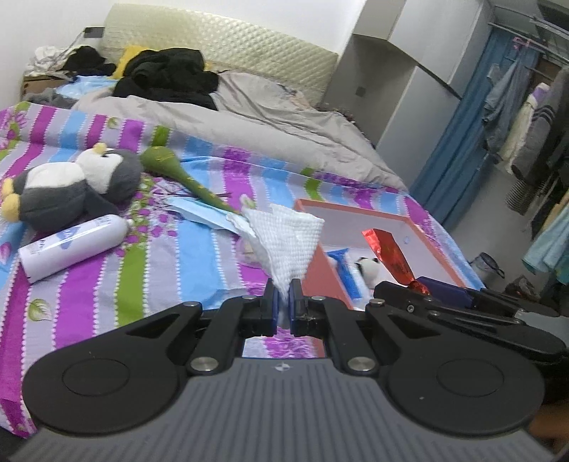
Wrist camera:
Distance from camera to the green plush near (178,171) minus distance to the light-blue pack near (199,213): what is it?

3.3 inches

In three-dimensional space, how far apart are the spot at pixel (223,223) and the green plush near (178,171)?

8.1 inches

I need to know which is nearer the camera, the penguin toy near (71,181) or the white cloth near (288,238).

the white cloth

